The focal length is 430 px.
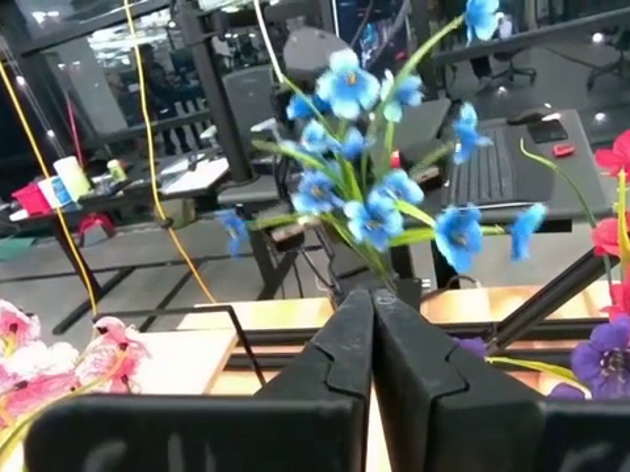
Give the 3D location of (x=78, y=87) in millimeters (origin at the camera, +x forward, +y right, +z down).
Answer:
(3495, -1947, -1225)

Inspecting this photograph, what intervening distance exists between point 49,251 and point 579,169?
438.0cm

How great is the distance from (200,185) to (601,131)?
125.90 inches

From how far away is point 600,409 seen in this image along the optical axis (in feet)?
0.111

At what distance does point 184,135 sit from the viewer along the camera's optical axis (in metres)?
3.566

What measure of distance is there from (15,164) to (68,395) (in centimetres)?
441.4

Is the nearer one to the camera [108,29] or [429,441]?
[429,441]

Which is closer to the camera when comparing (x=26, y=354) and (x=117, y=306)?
(x=26, y=354)

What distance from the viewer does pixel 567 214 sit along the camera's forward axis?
27.52 inches

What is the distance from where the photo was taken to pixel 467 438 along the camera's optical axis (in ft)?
0.158

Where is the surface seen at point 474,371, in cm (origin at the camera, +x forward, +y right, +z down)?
(6.5, 2.5, 2.1)

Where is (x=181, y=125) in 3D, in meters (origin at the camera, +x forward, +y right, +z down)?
(3.523, -1.099, -0.917)

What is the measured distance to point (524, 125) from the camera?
109.2cm

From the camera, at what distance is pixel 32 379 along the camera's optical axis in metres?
0.171

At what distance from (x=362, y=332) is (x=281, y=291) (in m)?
2.419

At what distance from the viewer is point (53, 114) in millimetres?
3546

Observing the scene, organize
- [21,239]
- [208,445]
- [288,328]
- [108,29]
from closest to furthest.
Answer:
[208,445], [288,328], [108,29], [21,239]

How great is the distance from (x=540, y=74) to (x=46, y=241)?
477.1cm

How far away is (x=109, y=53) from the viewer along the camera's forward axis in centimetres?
337.3

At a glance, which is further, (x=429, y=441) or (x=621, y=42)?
(x=621, y=42)

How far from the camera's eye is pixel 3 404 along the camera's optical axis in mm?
165

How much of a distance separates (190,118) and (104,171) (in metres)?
1.231

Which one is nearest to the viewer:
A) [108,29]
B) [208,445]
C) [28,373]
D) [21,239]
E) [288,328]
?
[208,445]
